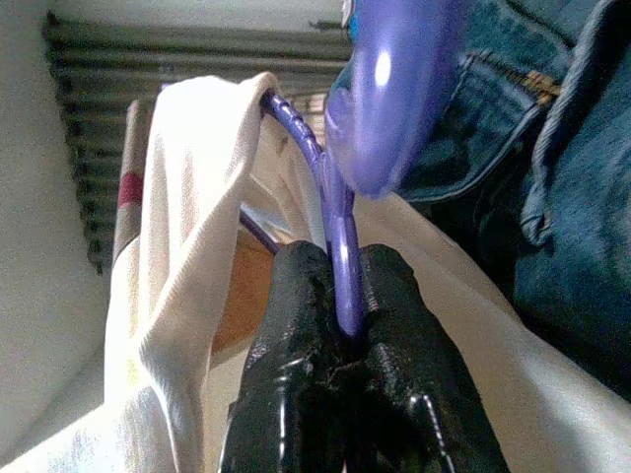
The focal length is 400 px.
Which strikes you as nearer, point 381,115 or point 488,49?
point 381,115

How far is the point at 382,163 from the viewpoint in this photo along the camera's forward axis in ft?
0.23

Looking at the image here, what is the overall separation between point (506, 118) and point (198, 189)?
0.440ft

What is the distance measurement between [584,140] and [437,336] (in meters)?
0.11

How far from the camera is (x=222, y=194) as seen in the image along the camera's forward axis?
120 mm

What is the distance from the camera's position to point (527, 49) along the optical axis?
163 mm

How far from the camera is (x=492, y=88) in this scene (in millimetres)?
179

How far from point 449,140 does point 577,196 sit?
75mm

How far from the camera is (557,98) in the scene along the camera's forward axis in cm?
15.3

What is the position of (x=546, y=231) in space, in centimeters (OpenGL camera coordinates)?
(8.7, 0.1, -14.7)

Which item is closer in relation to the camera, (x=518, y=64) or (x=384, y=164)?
(x=384, y=164)

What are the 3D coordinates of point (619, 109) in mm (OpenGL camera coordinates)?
(96, 39, -124)

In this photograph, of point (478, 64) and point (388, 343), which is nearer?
point (388, 343)

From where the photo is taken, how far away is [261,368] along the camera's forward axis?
0.200 feet

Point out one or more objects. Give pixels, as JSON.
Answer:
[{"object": "purple hanger", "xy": [331, 188]}]

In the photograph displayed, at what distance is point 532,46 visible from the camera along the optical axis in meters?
0.16

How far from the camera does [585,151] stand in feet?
0.44

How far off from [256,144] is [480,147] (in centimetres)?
11.1
